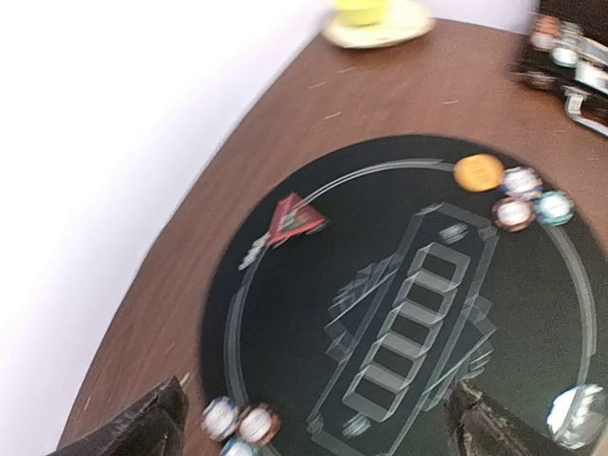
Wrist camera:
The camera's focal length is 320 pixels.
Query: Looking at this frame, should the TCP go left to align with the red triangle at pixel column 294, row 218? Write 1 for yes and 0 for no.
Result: 1
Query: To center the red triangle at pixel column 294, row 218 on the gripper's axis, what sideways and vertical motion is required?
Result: Move 2.5 cm to the left and 4.8 cm down.
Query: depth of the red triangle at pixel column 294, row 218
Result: Depth: 37.8 cm.
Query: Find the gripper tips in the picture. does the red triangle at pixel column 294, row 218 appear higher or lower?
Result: In the picture, the red triangle at pixel column 294, row 218 appears higher than the gripper tips.
